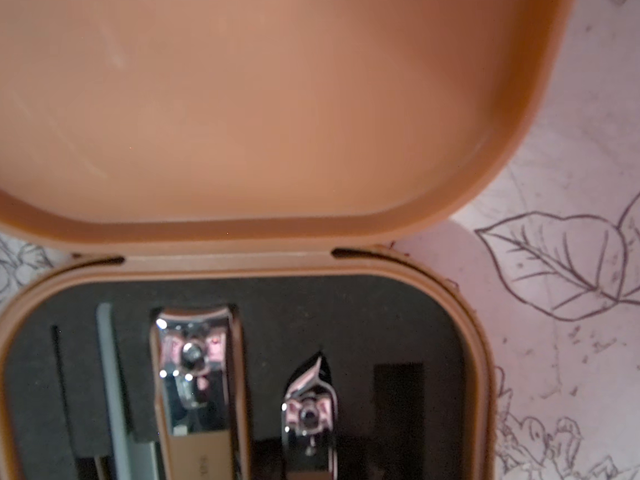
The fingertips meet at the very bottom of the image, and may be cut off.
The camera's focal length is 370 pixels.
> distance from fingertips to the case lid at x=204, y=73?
Distance is 8.8 cm.
